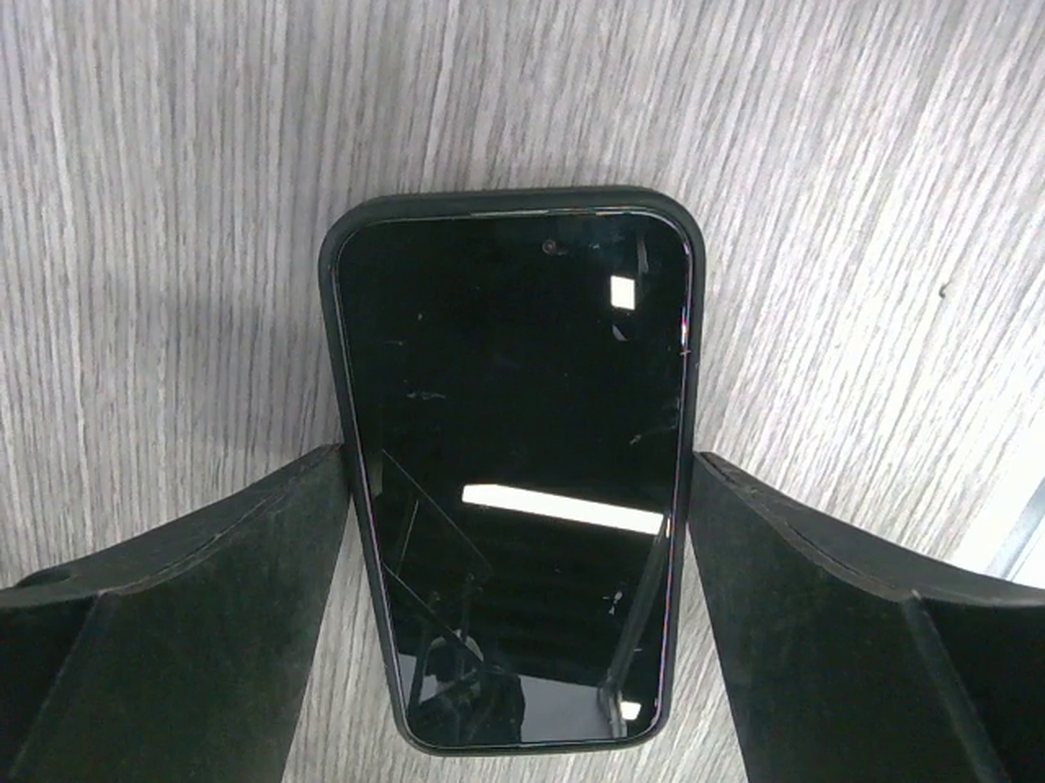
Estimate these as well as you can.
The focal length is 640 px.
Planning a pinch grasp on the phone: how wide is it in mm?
75 mm
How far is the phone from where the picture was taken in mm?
131 mm
